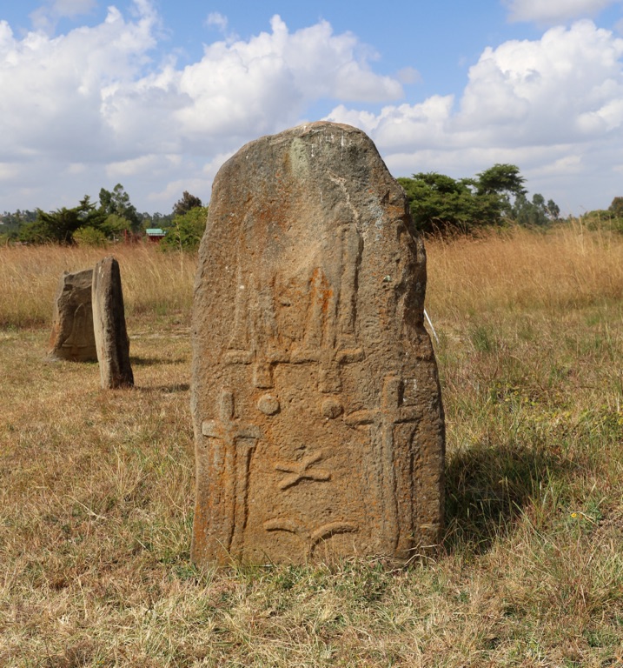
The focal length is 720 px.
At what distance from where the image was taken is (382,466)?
2650 mm

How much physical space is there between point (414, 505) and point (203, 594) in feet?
2.72

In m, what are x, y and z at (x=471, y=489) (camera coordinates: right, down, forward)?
(0.70, 0.68, 3.17)

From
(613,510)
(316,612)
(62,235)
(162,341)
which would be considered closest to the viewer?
(316,612)

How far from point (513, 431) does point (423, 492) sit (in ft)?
3.66

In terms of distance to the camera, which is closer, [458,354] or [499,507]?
[499,507]

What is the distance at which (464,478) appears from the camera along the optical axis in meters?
3.28

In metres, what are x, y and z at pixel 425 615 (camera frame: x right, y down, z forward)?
(0.38, 0.94, 2.42)

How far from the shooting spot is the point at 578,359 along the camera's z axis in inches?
202

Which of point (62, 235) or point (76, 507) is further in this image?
point (62, 235)

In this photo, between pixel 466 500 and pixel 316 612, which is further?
pixel 466 500

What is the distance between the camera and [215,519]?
2.73 m

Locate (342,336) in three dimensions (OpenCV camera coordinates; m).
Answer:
(0.11, 0.01, 2.64)

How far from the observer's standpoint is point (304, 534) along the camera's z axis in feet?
8.93

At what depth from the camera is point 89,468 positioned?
3846mm

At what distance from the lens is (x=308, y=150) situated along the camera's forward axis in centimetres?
263

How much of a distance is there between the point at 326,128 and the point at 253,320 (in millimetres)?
751

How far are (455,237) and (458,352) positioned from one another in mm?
6474

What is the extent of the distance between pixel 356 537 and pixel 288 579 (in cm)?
30

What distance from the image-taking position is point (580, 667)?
215 cm

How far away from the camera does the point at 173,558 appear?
9.42ft

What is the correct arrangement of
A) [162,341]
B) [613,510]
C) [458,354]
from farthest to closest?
[162,341] > [458,354] > [613,510]

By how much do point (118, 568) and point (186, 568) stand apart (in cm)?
27
